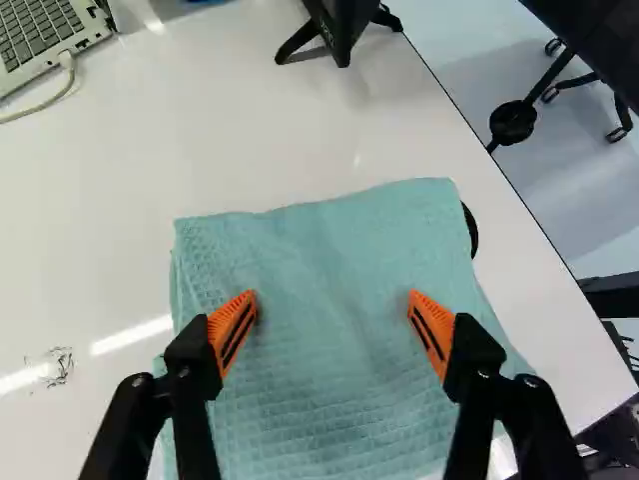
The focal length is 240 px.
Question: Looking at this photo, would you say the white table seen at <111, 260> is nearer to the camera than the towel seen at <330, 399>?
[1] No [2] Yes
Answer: 1

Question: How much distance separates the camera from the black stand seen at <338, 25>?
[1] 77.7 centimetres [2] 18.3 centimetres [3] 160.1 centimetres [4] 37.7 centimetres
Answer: 2

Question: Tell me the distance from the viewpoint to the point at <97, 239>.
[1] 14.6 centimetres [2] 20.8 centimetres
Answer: 2

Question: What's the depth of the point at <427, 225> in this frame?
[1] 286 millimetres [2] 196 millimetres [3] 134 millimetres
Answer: 2

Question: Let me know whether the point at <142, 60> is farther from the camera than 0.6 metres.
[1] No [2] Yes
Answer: 1

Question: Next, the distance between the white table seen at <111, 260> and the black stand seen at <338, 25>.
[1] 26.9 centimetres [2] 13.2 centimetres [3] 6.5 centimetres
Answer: 1

